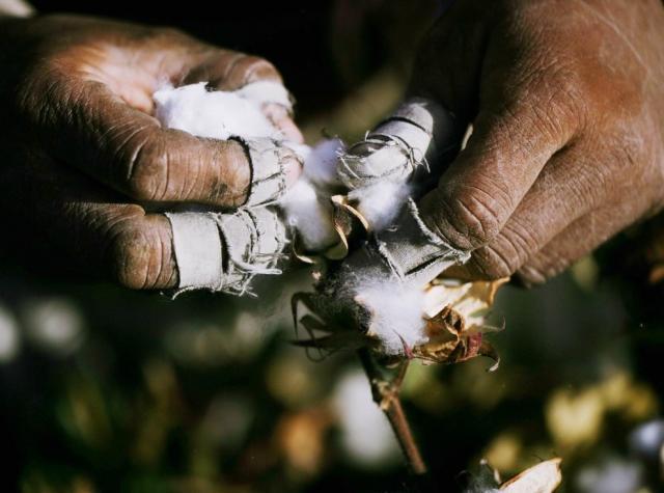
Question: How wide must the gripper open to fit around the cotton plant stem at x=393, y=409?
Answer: Approx. 0.006 metres.

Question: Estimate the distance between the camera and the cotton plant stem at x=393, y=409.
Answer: Approx. 0.313 metres.

